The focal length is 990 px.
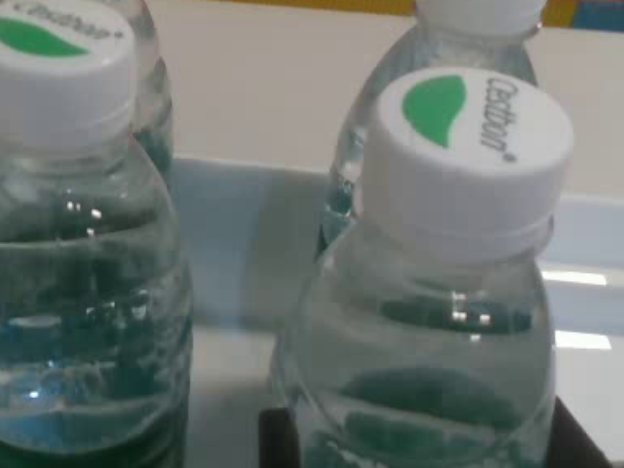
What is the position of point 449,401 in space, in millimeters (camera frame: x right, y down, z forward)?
(23, 28, 166)

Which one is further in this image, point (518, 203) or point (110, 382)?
point (110, 382)

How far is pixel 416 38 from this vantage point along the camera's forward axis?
0.865ft

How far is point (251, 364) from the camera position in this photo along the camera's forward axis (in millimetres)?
383

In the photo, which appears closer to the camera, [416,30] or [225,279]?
[416,30]

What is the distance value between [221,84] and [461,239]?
416 mm

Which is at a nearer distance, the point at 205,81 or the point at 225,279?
the point at 225,279

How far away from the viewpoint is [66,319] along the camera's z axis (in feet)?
0.676

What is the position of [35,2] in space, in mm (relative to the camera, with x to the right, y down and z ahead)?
(-55, -46, 197)

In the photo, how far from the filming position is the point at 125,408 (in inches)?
8.80

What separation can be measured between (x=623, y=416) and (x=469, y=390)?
0.142m

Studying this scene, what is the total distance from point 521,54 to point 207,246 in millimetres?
154

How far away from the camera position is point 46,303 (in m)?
0.204

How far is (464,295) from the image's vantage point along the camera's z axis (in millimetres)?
161

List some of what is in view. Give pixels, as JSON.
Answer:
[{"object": "water bottle", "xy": [429, 372]}]

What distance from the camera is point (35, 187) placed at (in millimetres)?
195

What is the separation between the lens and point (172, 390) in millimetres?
234

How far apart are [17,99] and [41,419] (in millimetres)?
77
